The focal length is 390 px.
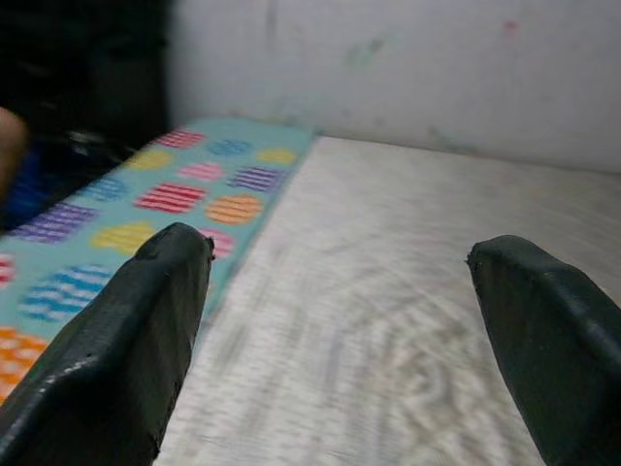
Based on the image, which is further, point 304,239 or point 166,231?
point 304,239

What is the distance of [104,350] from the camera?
0.056 m

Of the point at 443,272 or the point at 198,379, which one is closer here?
the point at 198,379

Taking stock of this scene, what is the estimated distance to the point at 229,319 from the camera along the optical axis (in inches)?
23.36

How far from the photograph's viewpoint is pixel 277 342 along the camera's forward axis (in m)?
0.563

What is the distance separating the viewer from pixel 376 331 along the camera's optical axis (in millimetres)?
595

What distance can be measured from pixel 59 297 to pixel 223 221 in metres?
0.322

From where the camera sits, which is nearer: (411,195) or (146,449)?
(146,449)

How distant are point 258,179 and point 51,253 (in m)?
0.478

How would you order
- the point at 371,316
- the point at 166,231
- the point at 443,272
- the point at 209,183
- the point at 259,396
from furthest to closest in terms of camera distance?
the point at 209,183 > the point at 443,272 > the point at 371,316 > the point at 259,396 > the point at 166,231

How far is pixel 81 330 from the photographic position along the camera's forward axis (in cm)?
5.9

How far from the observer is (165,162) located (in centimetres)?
103.7

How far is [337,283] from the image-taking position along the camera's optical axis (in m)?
0.682

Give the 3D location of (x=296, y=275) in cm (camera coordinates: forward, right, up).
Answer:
(69.5, -2.7, -8.1)

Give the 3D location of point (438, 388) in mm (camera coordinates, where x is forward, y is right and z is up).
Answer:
(515, 164, -208)

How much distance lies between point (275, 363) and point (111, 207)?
0.535 metres

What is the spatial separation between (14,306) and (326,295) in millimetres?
468

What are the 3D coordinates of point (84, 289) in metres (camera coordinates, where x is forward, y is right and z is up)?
(0.622, -0.359, -0.096)

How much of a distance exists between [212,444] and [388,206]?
65.2cm

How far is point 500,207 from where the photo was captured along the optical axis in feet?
3.216

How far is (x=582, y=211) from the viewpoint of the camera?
3.268 feet

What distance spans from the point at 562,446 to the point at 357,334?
0.531 m

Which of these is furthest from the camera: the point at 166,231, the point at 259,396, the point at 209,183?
the point at 209,183
